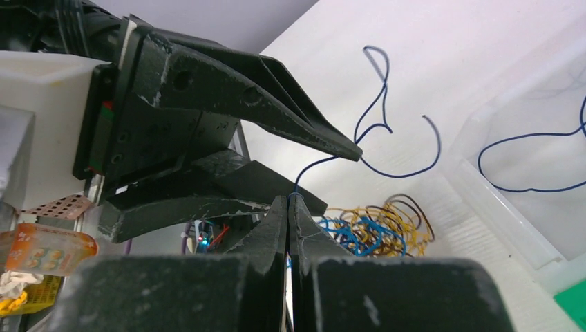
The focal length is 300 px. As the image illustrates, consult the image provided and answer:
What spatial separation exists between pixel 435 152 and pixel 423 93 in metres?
0.077

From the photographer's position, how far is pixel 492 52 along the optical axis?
314 mm

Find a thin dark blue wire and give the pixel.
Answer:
(399, 176)

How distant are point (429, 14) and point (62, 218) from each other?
0.924 metres

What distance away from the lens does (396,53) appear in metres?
0.386

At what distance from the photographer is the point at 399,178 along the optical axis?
0.323m

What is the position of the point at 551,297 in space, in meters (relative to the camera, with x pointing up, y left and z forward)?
(-0.087, -0.175, 0.200)

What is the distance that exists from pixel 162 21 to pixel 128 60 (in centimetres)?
51.3

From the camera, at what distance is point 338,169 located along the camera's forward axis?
373 mm

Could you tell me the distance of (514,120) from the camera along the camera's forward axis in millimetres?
278

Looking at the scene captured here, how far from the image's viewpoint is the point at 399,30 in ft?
1.305

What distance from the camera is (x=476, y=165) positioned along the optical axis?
0.281 m

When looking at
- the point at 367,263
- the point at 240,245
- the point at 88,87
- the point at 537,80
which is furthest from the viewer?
the point at 537,80

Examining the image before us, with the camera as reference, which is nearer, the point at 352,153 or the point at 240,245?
the point at 240,245

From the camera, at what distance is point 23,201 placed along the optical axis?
10.7 centimetres

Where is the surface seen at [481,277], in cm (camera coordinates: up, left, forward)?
(-1.2, -2.1, 3.2)

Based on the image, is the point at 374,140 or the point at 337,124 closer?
the point at 374,140
